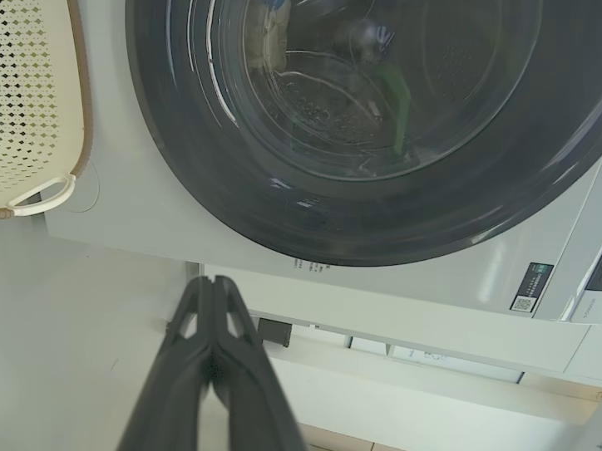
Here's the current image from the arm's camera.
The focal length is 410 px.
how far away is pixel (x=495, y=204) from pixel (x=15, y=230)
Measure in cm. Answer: 63.2 cm.
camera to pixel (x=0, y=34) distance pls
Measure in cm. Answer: 43.2 cm.
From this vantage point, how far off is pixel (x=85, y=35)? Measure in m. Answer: 0.452 m.
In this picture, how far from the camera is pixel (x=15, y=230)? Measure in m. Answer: 0.543 m.
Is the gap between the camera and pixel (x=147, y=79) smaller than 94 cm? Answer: Yes.
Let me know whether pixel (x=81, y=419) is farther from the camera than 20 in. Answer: Yes.
